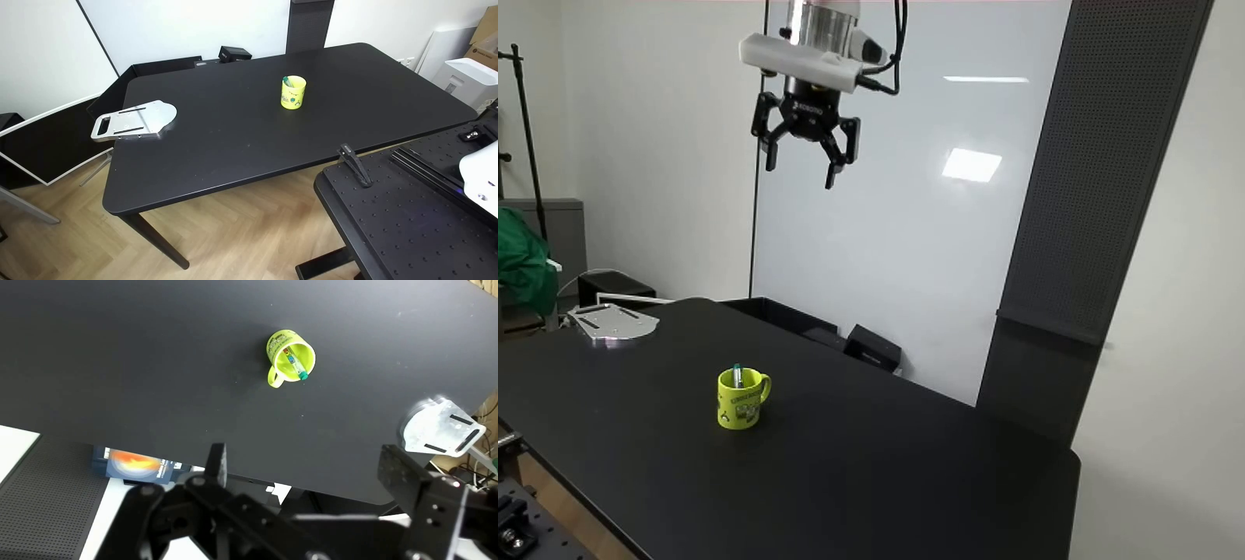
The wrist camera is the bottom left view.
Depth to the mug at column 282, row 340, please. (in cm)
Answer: 59.3
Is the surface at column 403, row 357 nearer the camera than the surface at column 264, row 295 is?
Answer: Nope.
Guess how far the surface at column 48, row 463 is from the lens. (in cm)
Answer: 109.7
